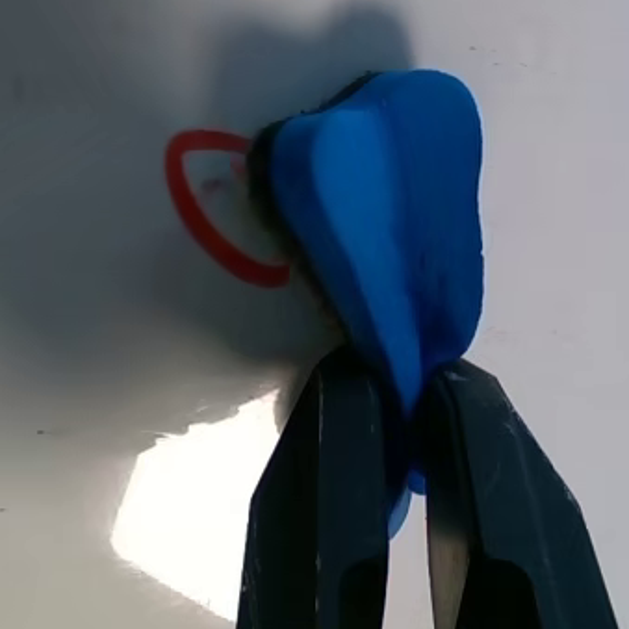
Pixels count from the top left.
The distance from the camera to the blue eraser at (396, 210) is 10.7 centimeters.
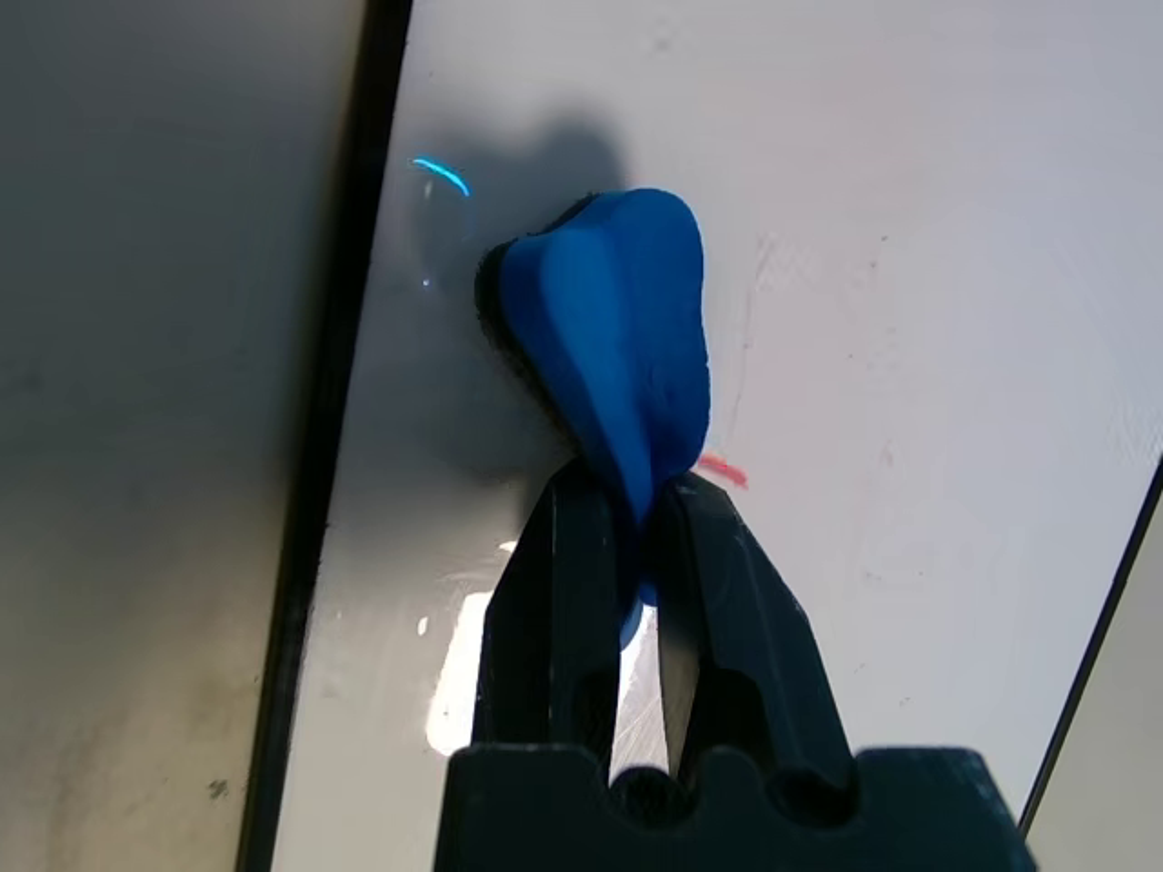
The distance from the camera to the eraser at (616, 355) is 10.7 centimeters.
